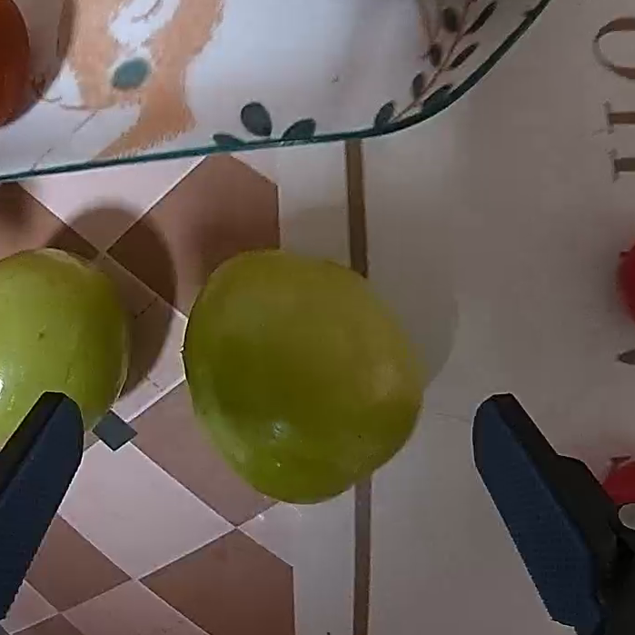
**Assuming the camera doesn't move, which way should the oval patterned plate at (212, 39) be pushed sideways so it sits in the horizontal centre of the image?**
Right

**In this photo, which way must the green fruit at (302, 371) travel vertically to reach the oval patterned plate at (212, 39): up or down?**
Up

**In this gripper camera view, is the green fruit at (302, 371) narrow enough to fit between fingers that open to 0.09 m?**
Yes

